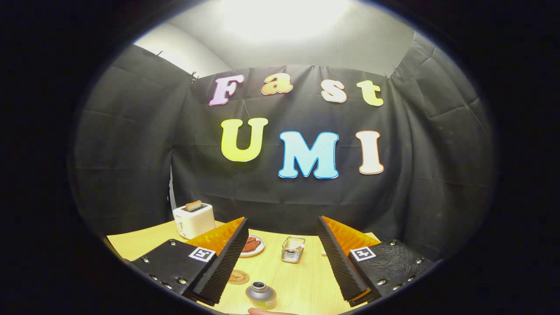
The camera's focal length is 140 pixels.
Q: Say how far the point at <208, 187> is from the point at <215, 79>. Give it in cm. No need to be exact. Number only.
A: 103
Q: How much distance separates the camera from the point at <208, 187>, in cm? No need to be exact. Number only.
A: 84
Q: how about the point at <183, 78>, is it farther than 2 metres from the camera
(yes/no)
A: No
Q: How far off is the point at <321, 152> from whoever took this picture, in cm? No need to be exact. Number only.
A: 77
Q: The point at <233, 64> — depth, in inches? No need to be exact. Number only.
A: 76
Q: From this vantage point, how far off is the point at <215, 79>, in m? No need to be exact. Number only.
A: 0.95
